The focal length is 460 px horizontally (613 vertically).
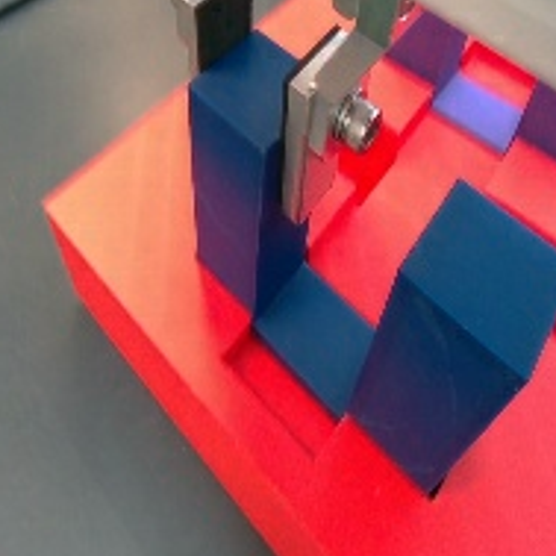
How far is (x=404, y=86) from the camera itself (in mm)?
234

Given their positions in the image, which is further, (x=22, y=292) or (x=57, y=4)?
(x=57, y=4)

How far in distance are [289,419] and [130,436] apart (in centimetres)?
7.8

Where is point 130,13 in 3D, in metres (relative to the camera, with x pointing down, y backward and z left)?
(-0.158, -0.347, 0.117)

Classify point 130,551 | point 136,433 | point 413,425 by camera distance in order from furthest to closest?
point 136,433 > point 130,551 > point 413,425

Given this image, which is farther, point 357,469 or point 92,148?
point 92,148

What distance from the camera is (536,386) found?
0.16 metres

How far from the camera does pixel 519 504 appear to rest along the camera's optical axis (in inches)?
5.71

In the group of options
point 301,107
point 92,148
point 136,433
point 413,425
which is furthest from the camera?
point 92,148

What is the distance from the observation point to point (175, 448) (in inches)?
7.86

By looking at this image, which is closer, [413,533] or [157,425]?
[413,533]

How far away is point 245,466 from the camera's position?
153 millimetres

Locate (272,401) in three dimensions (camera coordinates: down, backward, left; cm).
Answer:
(3.3, -16.8, 0.2)

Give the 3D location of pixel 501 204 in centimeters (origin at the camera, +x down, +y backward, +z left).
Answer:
(-2.4, -20.2, -9.5)

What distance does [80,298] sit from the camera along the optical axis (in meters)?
0.23

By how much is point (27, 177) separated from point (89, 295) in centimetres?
10.3

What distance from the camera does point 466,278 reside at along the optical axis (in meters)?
0.11

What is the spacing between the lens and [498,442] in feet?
0.50

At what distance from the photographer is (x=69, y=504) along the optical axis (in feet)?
0.61

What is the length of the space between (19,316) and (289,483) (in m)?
0.16

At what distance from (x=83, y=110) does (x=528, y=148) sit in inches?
10.19

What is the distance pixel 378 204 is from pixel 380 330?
9.4cm

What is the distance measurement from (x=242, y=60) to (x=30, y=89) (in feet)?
0.77
